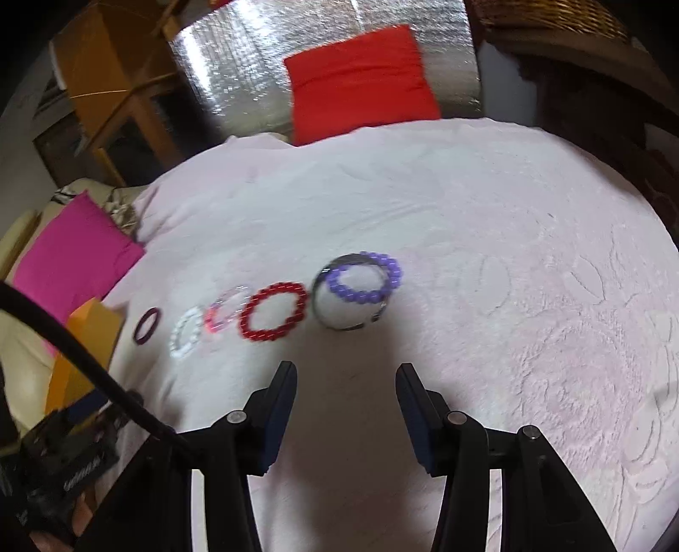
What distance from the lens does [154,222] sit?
20.59 inches

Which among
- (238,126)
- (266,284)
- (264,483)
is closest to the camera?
(264,483)

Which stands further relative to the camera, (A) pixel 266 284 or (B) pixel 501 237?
(A) pixel 266 284

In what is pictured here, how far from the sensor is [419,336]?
16.8 cm

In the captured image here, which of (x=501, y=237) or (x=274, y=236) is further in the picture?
(x=274, y=236)

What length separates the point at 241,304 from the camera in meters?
0.236

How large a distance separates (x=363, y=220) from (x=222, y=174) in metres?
0.423

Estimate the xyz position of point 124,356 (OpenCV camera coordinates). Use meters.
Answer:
(-0.297, 0.077, 0.256)

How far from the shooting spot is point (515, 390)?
0.421 ft

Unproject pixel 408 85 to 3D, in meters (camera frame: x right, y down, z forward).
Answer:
(0.170, -0.559, 0.496)

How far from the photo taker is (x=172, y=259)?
14.33 inches

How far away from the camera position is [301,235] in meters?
0.272

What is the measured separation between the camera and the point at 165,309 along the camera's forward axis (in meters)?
0.282

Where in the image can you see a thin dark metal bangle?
(340,323)

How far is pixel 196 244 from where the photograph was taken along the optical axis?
359 millimetres

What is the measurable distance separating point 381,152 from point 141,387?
1.530ft

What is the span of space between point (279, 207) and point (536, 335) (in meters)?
0.329

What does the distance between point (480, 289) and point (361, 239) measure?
0.381ft
